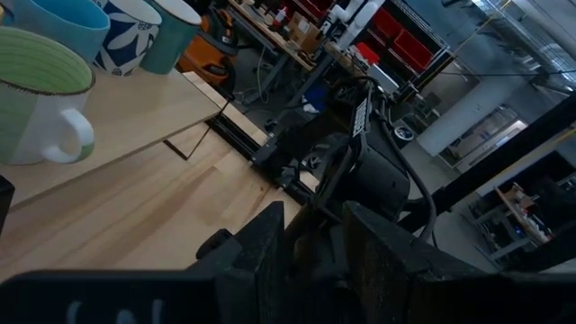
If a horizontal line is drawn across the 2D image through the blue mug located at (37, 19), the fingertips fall below it.
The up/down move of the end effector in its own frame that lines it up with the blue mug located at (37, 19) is 96 millimetres up.
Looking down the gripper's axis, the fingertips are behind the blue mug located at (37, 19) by 244 millimetres.
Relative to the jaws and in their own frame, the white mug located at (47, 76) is 240 millimetres to the left, 41 millimetres up and 188 millimetres forward.
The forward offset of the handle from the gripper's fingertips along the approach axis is 149 millimetres.
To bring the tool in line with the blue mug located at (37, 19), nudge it left.
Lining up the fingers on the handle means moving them 194 millimetres to the left and 6 millimetres up.
